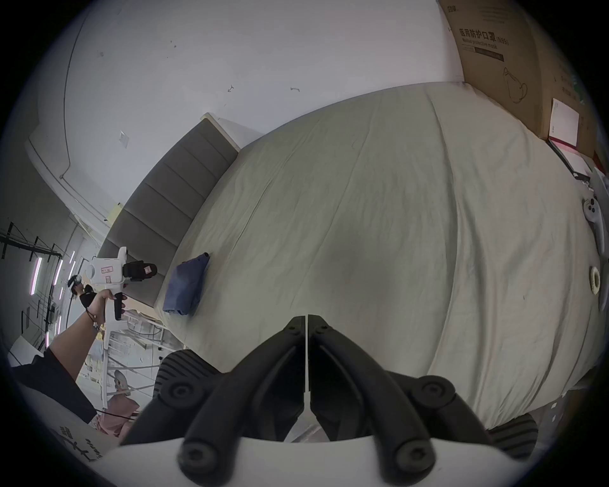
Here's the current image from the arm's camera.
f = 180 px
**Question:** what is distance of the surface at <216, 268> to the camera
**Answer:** About 18.2 inches.

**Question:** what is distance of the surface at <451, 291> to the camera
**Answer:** About 7.1 inches.

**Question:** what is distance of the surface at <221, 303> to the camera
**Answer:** About 14.9 inches.

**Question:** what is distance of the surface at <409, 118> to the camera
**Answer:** About 15.9 inches.

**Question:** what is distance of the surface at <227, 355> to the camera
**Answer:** About 11.6 inches.

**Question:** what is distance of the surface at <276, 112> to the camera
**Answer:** About 35.1 inches.

